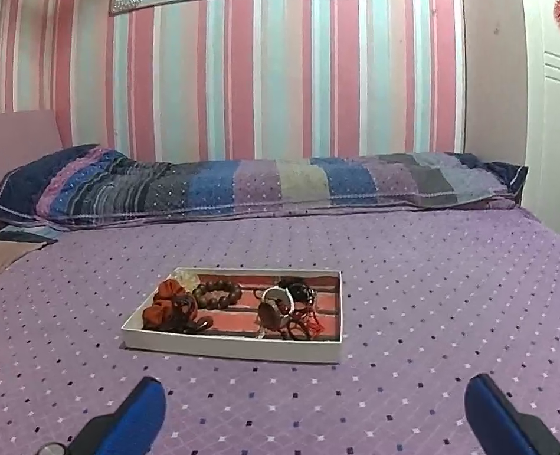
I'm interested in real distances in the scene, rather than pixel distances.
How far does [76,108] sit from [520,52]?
225.2 cm

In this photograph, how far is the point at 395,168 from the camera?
1353mm

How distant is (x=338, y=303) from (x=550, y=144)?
126.5 centimetres

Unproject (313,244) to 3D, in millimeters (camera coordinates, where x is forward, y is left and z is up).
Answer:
(963, -87, -44)

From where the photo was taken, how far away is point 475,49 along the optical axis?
154.9 centimetres

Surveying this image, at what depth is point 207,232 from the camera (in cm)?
110.3

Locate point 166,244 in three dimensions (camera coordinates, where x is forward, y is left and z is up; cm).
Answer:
(102.6, 33.1, -4.4)

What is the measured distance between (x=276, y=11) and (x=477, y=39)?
1.042 metres

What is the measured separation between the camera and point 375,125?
1.810 m

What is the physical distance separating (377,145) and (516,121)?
0.748 m

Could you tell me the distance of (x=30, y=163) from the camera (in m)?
1.467

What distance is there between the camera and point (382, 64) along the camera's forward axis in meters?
1.716

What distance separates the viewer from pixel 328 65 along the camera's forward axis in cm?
173.3

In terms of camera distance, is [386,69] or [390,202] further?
[386,69]

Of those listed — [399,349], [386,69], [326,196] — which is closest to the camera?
[399,349]

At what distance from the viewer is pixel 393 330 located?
1.752ft

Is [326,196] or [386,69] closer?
[326,196]

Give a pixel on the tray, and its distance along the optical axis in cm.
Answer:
[230, 349], 48.6 cm
